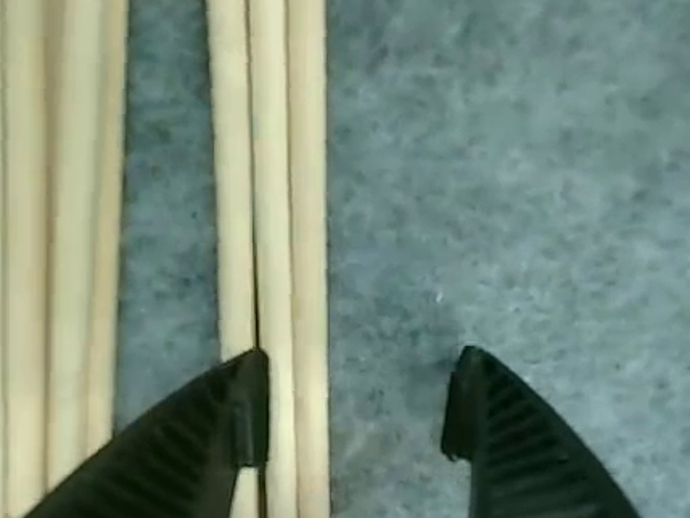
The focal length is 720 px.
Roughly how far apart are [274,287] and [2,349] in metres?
0.048

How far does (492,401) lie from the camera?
4.32 inches

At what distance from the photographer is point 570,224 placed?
4.85 inches

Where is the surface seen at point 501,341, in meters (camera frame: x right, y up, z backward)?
(0.027, -0.014, -0.128)

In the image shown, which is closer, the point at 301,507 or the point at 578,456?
the point at 578,456

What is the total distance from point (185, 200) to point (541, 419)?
0.064 meters

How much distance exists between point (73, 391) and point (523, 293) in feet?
0.258

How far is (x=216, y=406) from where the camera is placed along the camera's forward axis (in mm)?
111

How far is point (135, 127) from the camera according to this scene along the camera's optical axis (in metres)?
0.114

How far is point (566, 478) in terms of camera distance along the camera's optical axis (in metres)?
0.094

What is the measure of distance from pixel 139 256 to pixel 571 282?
0.241ft

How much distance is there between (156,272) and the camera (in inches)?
4.76

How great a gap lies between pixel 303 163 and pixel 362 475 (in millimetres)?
58

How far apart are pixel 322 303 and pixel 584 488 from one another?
50 millimetres

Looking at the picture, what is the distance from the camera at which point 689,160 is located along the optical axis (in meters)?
0.122

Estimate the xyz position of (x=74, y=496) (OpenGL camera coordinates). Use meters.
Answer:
(-0.034, -0.030, -0.092)

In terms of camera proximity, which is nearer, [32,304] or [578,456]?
[578,456]

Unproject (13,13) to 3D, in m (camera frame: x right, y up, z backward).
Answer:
(-0.050, 0.037, -0.108)

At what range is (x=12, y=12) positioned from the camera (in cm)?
10.8

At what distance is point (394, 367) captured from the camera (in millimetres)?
127
